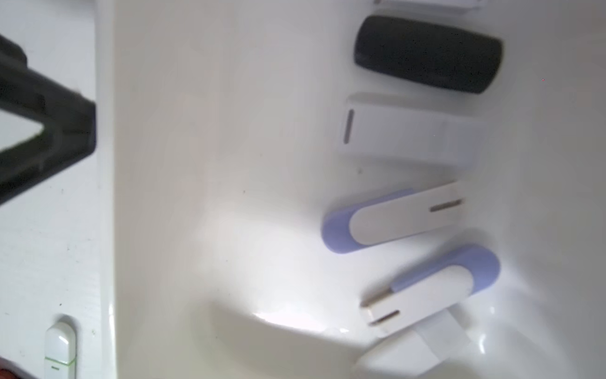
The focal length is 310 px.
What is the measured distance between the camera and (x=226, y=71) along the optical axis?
0.459 feet

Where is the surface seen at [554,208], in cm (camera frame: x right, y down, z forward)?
(10.2, 0.9, 15.1)

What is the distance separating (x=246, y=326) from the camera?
0.157 meters

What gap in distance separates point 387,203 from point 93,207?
146 mm

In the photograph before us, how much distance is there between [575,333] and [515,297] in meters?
0.030

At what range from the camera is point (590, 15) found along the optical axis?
142mm

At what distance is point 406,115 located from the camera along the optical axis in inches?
5.70

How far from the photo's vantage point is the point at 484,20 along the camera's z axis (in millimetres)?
141

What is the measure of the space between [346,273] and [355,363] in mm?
46

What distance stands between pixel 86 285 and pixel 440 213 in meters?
0.183

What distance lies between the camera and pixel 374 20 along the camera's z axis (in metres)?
0.136

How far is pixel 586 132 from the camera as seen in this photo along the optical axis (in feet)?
0.484

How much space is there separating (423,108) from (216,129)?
3.49 inches

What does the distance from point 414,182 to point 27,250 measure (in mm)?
205

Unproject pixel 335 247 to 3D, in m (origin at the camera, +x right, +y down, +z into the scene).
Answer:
(0.014, 0.026, 0.151)

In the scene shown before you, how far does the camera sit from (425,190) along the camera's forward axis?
149 millimetres

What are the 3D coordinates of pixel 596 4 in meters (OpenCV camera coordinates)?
(0.104, -0.061, 0.142)

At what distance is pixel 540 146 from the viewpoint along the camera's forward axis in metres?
0.148
